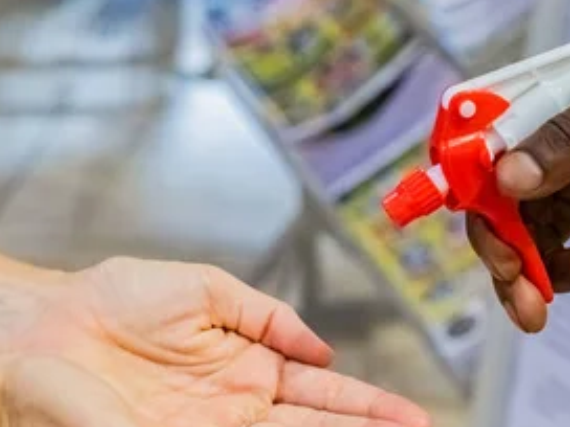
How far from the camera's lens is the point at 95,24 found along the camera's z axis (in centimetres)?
289

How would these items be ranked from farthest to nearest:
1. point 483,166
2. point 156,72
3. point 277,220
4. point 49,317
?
point 156,72
point 277,220
point 49,317
point 483,166

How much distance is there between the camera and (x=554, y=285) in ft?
2.49

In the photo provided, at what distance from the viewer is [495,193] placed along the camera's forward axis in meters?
0.67

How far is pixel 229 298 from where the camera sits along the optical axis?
0.95 metres

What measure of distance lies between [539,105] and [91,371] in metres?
0.37

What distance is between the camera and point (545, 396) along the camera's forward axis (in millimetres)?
1206

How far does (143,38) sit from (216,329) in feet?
6.34

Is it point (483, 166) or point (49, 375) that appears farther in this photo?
point (49, 375)

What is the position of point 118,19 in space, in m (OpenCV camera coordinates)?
(-0.34, -0.39, 2.90)

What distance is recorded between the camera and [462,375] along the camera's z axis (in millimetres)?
1403

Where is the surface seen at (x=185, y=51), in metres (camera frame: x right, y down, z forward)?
(-0.19, -0.32, 2.79)

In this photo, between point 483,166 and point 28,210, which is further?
point 28,210

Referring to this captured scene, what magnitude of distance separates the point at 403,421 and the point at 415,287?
2.20 ft

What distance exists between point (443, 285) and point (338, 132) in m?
0.28

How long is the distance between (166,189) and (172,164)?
84 millimetres

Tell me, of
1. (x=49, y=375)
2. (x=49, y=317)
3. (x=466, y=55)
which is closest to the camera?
(x=49, y=375)

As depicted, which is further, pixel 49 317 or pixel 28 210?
pixel 28 210

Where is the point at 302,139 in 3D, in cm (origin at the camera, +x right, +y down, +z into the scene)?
(2, -9, 170)

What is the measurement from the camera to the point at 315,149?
66.4 inches

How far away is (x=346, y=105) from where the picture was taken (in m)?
1.68

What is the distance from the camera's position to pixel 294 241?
81.2 inches

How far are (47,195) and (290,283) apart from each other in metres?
0.48
